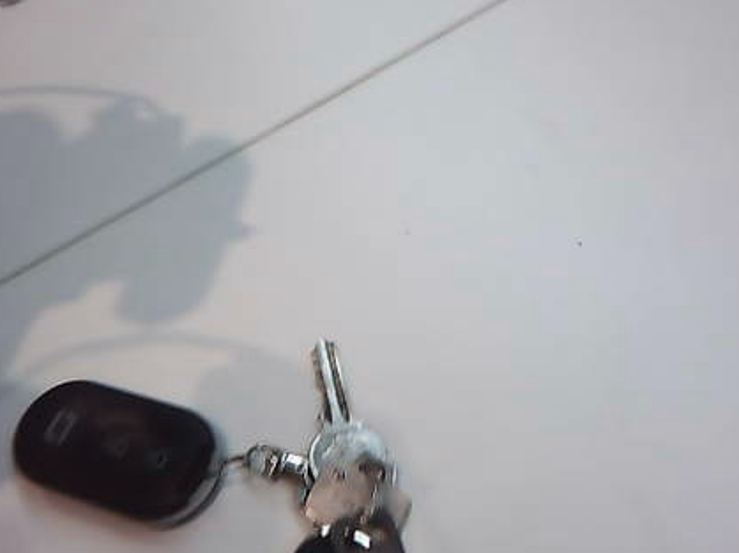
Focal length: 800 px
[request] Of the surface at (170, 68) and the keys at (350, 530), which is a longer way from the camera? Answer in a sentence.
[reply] I think the surface at (170, 68).
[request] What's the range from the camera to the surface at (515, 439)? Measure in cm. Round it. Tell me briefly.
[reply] Roughly 23 cm.
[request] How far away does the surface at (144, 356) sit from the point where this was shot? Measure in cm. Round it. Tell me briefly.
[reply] 28 cm from the camera.
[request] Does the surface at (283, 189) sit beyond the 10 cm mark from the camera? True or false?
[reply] True
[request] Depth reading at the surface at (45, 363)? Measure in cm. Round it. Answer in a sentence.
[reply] The depth is 28 cm.
